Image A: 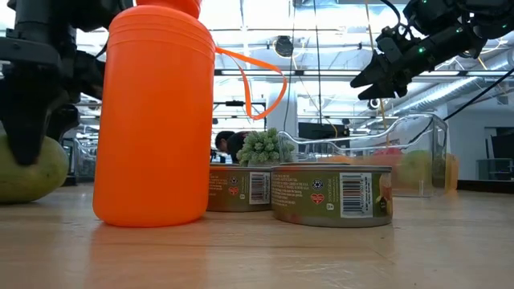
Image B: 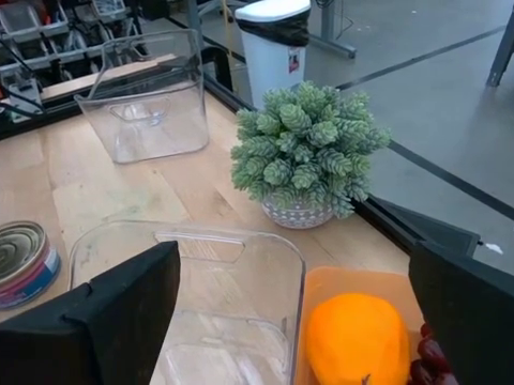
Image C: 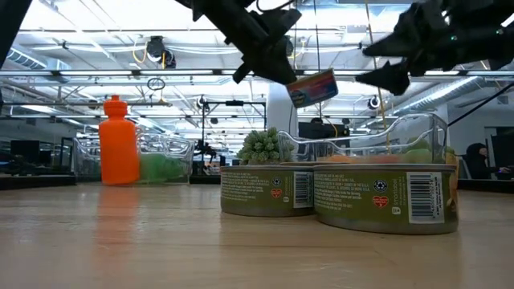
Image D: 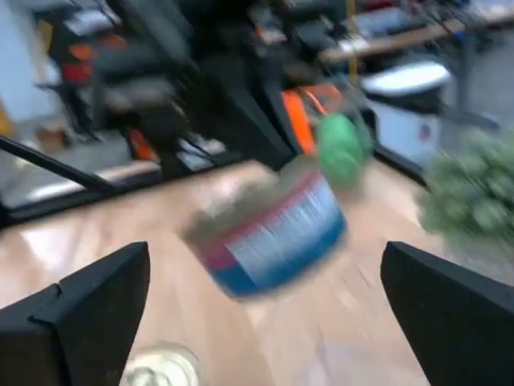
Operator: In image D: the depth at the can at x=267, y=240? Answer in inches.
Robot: 6in
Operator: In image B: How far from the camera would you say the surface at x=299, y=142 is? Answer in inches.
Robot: 12in
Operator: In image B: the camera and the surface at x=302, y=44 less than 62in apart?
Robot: Nope
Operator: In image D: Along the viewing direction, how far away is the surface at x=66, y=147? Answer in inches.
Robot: 145in
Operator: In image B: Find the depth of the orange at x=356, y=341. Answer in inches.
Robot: 9in
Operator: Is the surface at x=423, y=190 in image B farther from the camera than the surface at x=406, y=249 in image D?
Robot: Yep
